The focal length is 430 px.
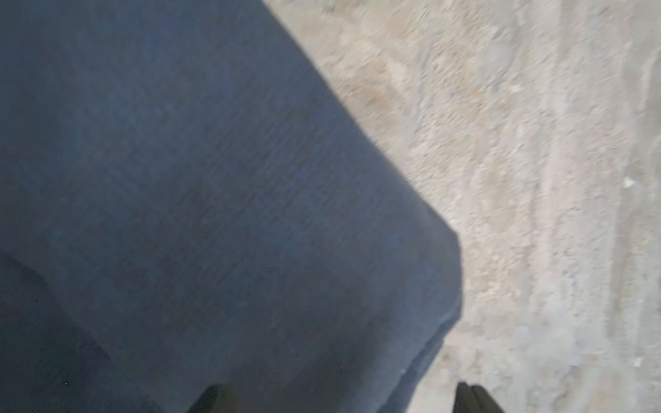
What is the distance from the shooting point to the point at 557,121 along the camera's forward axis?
0.18 m

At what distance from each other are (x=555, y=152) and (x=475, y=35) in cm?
6.0

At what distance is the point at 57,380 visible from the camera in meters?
0.12

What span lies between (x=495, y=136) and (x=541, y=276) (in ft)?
0.20

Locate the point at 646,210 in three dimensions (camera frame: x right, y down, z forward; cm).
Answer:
(15.2, 0.2, 19.8)

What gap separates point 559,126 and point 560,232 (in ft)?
0.14

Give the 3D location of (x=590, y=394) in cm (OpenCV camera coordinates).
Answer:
(11.6, 7.7, 19.5)

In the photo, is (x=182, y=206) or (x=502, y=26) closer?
(x=182, y=206)

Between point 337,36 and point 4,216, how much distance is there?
10.5 centimetres

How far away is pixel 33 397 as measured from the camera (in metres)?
0.12

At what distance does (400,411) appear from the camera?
0.15m

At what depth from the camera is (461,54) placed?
159 millimetres

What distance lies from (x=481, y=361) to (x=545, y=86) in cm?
10.9

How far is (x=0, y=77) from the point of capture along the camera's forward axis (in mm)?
100

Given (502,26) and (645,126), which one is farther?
(645,126)

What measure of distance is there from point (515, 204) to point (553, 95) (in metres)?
0.05

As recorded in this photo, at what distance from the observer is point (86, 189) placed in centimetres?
10.6

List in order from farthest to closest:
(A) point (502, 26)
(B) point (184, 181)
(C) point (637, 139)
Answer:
(C) point (637, 139) > (A) point (502, 26) > (B) point (184, 181)

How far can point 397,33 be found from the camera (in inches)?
5.90

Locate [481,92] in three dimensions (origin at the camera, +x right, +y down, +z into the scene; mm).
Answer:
(61, -43, 163)

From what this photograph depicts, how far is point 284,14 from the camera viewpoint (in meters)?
0.14

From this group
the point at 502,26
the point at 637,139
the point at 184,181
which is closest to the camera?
the point at 184,181

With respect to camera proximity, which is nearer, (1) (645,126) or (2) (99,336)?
(2) (99,336)
